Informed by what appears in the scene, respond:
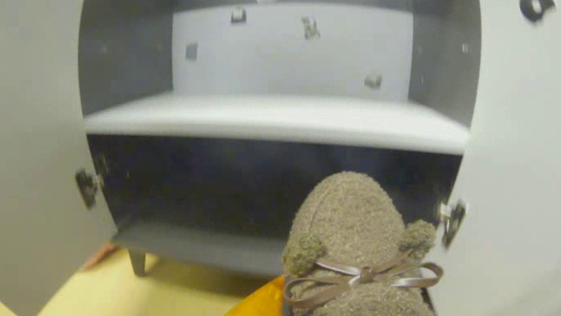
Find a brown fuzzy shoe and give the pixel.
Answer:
(356,239)

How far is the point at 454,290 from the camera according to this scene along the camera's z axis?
0.648ft

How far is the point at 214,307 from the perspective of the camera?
357mm

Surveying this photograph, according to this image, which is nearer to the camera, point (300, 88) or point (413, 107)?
point (413, 107)

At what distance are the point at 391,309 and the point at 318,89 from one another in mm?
442

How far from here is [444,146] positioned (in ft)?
0.77

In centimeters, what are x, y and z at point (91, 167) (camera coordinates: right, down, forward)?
(-26.3, 1.0, 29.7)

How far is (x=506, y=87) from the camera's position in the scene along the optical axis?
0.512ft

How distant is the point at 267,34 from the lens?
443 millimetres

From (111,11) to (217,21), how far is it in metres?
0.22

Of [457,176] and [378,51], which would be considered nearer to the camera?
[457,176]

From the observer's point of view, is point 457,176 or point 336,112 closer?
point 457,176

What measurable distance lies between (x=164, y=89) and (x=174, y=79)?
0.131ft

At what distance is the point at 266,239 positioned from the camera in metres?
0.36

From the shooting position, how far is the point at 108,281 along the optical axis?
14.74 inches

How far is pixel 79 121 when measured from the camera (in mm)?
266

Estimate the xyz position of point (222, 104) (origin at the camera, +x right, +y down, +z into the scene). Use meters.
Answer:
(-0.081, -0.084, 0.354)

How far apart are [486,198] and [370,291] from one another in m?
0.17
